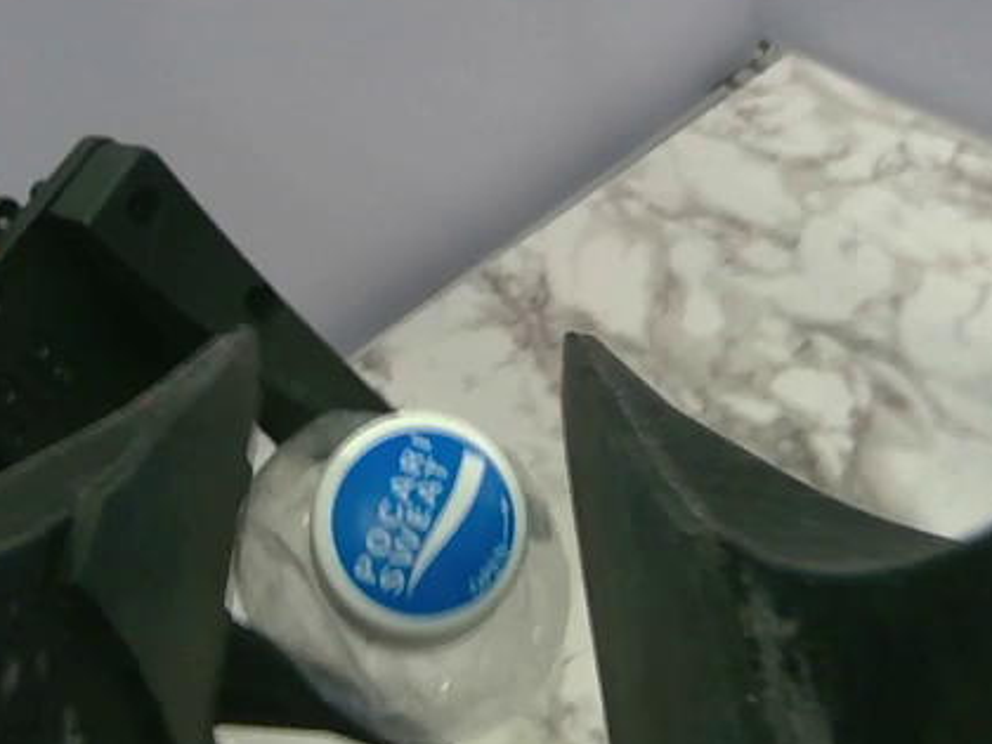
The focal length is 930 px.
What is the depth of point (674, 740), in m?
0.078
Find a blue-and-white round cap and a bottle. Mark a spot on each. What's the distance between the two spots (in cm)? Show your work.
Blue-and-white round cap: at (419, 518), depth ~ 15.3 cm
Bottle: at (402, 560), depth ~ 14.8 cm
Gap across the image ~ 0.6 cm
Depth gap = 15.3 - 14.8 = 0.5 cm
Straight-line distance = sqrt(gap across the image**2 + depth gap**2) = sqrt(0.6**2 + 0.5**2) = 0.8 cm
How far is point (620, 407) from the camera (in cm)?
10.8
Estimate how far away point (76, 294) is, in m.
0.182
